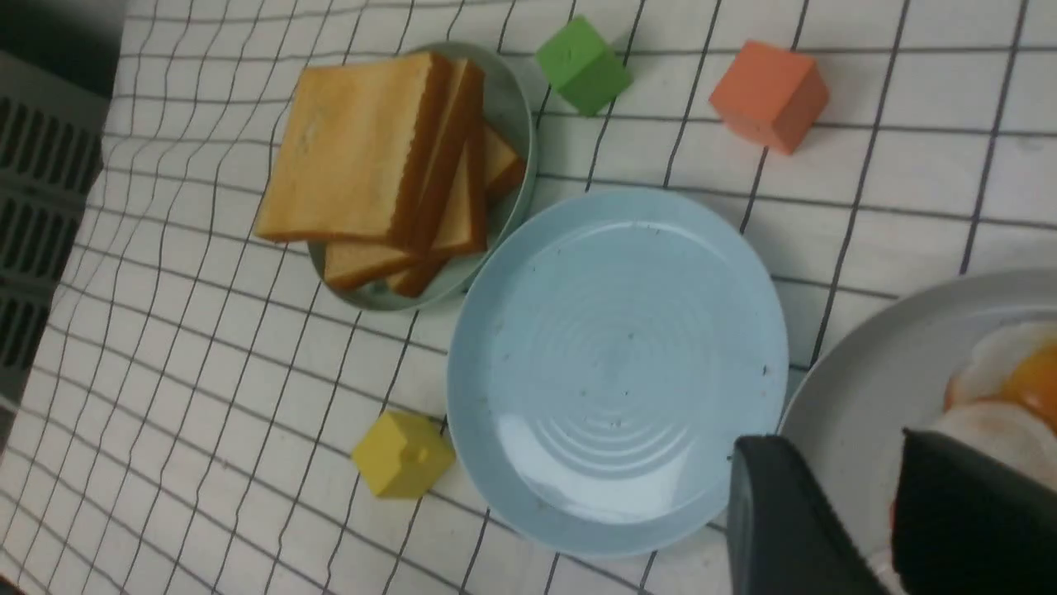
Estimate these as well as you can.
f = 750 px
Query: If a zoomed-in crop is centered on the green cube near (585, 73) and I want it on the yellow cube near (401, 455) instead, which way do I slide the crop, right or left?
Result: Left
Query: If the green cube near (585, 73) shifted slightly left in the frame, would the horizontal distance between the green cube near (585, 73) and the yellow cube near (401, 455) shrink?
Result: Yes
